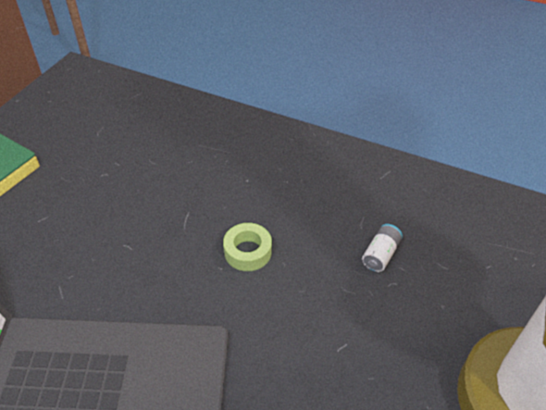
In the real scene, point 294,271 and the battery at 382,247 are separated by 10cm, point to point.
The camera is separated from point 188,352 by 55cm.
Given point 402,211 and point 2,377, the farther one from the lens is point 402,211.
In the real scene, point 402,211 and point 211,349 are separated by 29cm, point to point.
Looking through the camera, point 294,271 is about 63cm away.
